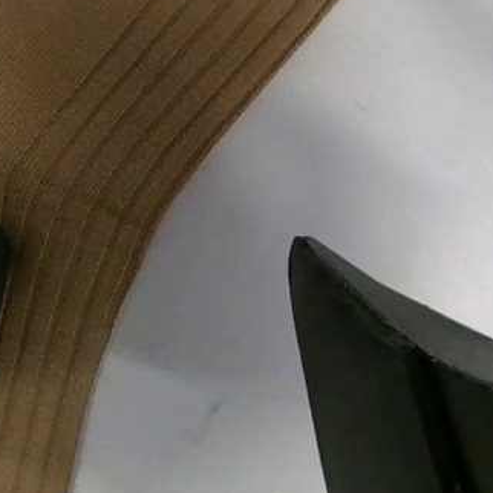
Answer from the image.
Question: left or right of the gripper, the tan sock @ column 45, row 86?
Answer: It's left for the tan sock @ column 45, row 86.

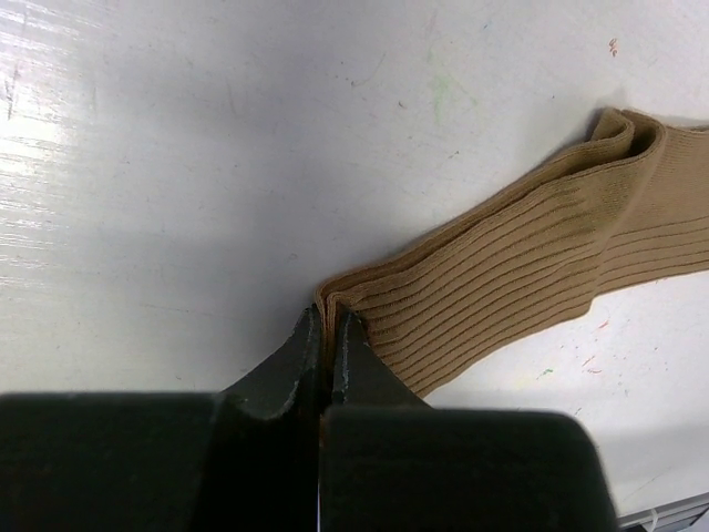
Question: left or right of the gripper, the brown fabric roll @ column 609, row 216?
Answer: It's right for the brown fabric roll @ column 609, row 216.

